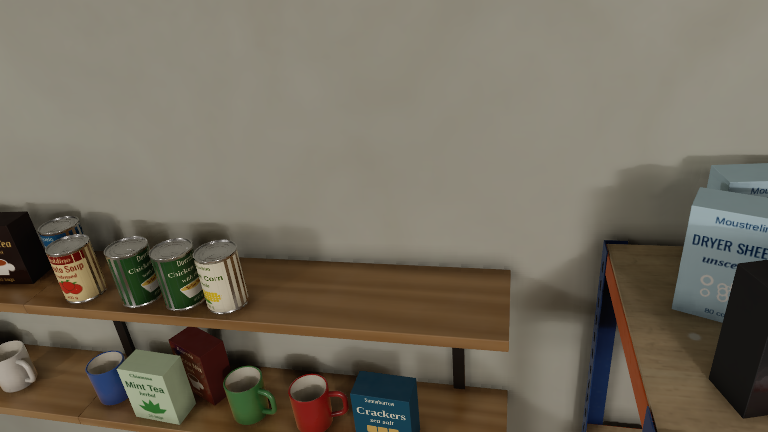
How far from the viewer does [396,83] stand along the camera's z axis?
0.885m

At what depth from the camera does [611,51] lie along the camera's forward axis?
0.795 m

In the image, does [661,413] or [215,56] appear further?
[215,56]

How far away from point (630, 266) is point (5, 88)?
117.8cm

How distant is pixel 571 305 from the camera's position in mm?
1013

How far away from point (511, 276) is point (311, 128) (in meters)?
0.453

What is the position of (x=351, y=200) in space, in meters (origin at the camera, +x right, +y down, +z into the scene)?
(-0.060, -0.029, 1.007)

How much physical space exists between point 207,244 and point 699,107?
82.0 centimetres

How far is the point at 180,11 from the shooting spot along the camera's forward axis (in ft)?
2.973

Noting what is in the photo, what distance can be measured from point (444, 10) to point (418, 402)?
2.499 feet

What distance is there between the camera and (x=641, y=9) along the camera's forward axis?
761mm

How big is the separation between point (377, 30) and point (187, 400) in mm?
845

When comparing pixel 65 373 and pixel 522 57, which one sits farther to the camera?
pixel 65 373

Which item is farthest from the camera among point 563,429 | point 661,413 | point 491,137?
point 563,429

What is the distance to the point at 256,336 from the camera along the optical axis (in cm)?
122.8

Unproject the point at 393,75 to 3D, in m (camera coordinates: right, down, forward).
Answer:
(0.015, -0.226, 0.880)

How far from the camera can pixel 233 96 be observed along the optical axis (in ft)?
3.146

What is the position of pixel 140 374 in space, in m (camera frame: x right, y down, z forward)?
(-0.485, 0.315, 1.087)

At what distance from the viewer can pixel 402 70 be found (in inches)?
34.38

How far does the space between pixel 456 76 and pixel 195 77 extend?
17.94 inches

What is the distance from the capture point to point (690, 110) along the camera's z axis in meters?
0.810

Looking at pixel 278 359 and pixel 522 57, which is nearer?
pixel 522 57

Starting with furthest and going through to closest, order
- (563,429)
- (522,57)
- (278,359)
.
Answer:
1. (278,359)
2. (563,429)
3. (522,57)
